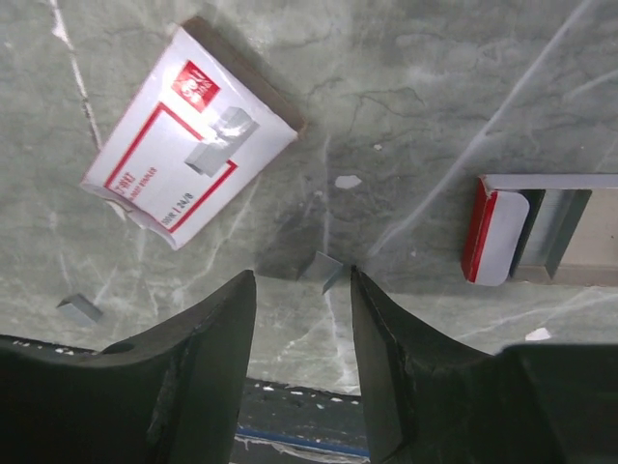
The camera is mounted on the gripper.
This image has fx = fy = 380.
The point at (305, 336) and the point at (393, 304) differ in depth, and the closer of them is the point at (393, 304).
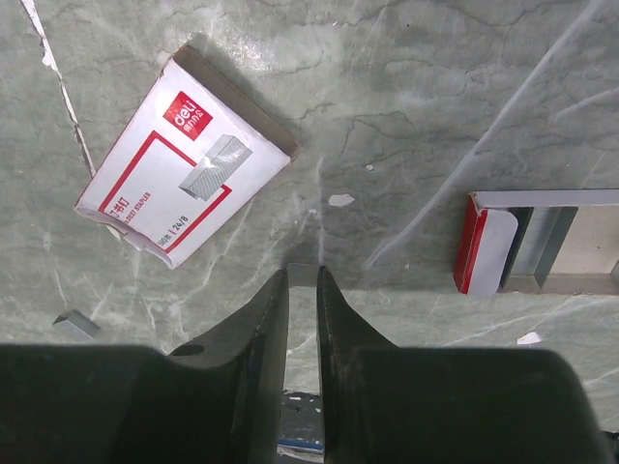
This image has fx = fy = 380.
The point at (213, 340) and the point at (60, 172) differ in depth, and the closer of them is the point at (213, 340).
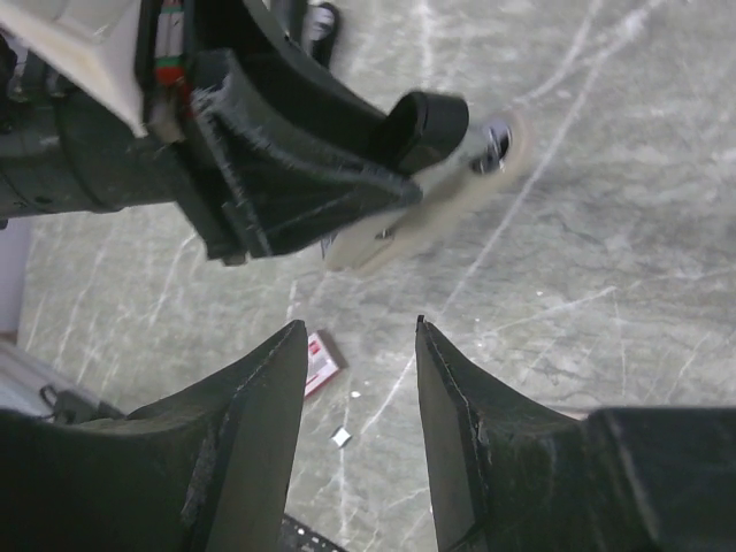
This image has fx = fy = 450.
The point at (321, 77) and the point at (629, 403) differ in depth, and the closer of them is the point at (321, 77).
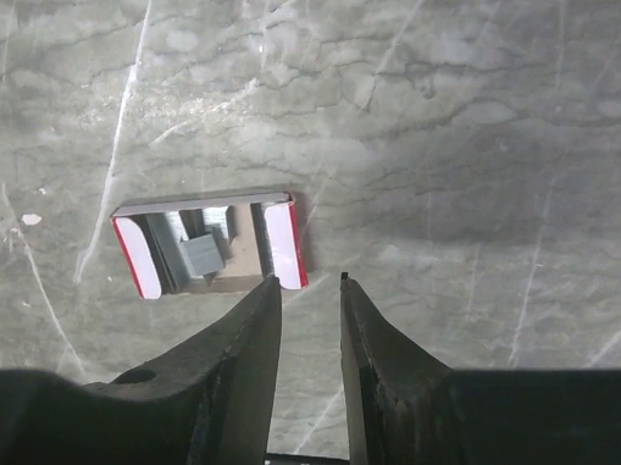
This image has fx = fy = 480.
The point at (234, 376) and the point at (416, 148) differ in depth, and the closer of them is the point at (234, 376).
